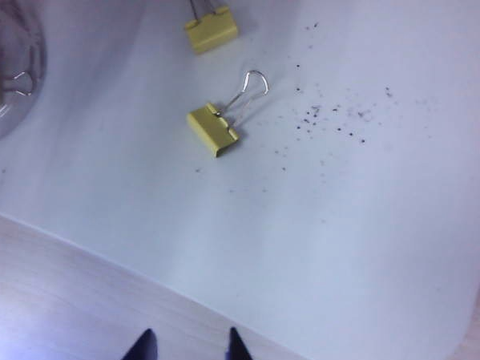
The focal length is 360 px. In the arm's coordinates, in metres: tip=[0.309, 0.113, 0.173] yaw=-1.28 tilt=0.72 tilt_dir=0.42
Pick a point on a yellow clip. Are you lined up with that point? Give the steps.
Yellow clip: pixel (210, 31)
Going straight down, the gripper lands at: (232, 293)
Error right in the image ≈ -0.013 m
Error up in the image ≈ 0.135 m
Image right, in the arm's axes = (cos(yaw), sin(yaw)) = (cos(-1.28), sin(-1.28)) = (0.287, -0.958)
Image up, in the arm's axes = (-sin(yaw), cos(yaw)) = (0.958, 0.287)
Move = error right * image right + error up * image up = -0.013 * (0.287, -0.958) + 0.135 * (0.958, 0.287) = (0.126, 0.051) m
Target = tip + move = (0.309, 0.113) + (0.126, 0.051) = (0.435, 0.164) m
Length of the move = sqrt(0.126^2 + 0.051^2) = 0.136 m
Lined up (within 0.02 m)? 0.136 >= 0.02, so no
